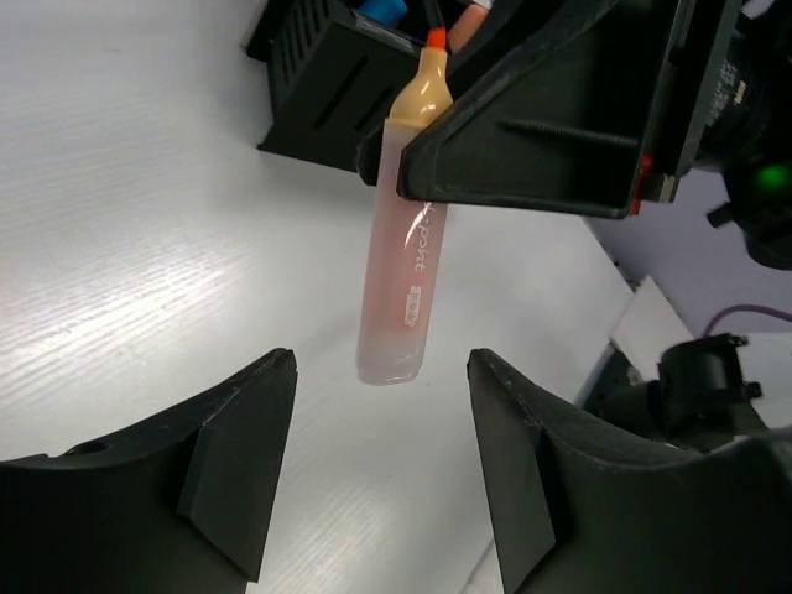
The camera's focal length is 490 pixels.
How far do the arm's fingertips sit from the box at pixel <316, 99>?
Approximately 25.7 centimeters

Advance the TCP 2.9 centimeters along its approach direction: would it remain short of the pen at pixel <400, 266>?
Nope

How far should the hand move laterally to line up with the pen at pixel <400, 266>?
0.6 centimeters to the right

